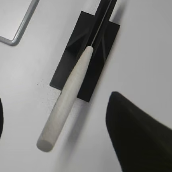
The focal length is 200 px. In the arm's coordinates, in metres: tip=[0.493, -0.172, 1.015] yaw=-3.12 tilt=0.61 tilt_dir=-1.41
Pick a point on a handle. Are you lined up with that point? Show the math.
Handle: at (66, 100)
Going straight down, the gripper lands at: (62, 107)
Gap right in the image: about 0.004 m
Gap up in the image: about 0.007 m
Image right, in the arm's axes = (cos(yaw), sin(yaw)) = (cos(-3.12), sin(-3.12)) = (-1.000, -0.022)
Image up, in the arm's axes = (-sin(yaw), cos(yaw)) = (0.022, -1.000)
Move = gap right * image right + gap up * image up = 0.004 * (-1.000, -0.022) + 0.007 * (0.022, -1.000) = (-0.004, -0.007) m
New position = tip + move = (0.493, -0.172) + (-0.004, -0.007) = (0.489, -0.179) m
Distance to move = sqrt((-0.004)^2 + (-0.007)^2) = 0.008 m
Lined up (within 0.02 m)? 0.008 < 0.02, so yes
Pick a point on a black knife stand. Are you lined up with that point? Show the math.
Black knife stand: at (102, 63)
Going straight down, the gripper lands at: (62, 107)
Gap right in the image: about 0.067 m
Gap up in the image: about 0.075 m
Image right, in the arm's axes = (cos(yaw), sin(yaw)) = (cos(-3.12), sin(-3.12)) = (-1.000, -0.022)
Image up, in the arm's axes = (-sin(yaw), cos(yaw)) = (0.022, -1.000)
Move = gap right * image right + gap up * image up = 0.067 * (-1.000, -0.022) + 0.075 * (0.022, -1.000) = (-0.065, -0.076) m
New position = tip + move = (0.493, -0.172) + (-0.065, -0.076) = (0.428, -0.248) m
Distance to move = sqrt((-0.065)^2 + (-0.076)^2) = 0.100 m
Lined up (within 0.02 m)? 0.100 >= 0.02, so no
